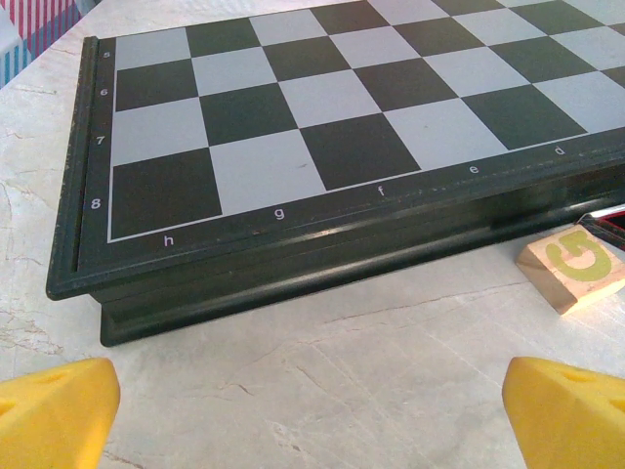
1. Relative to the camera, is point column 180, row 89 farther off than the small wooden letter block @ column 571, row 266? Write 1 for yes and 0 for no.
1
2. camera to point column 445, row 234 distance pls
Roughly is fine.
17 centimeters
3. Quick check: how far is the small wooden letter block @ column 571, row 266 from point column 180, row 89? Roughly is fine.
19 centimeters
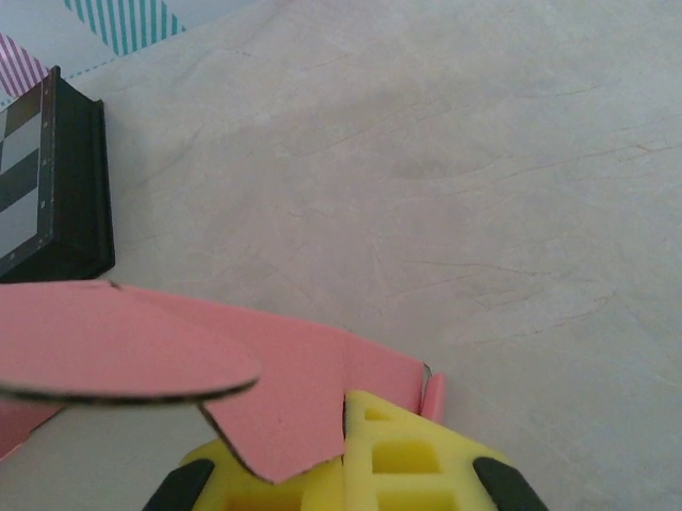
4. Relative to the camera, is the dark block @ column 64, row 181 farther off than point column 69, row 78? Write 1 for yes and 0 for no.
0
5. camera to point column 126, row 375 distance pls
Roughly is fine.
5 centimeters
6. Quick check: how far is the dark block @ column 64, row 181 from point column 126, row 375? Roughly is fine.
29 centimeters
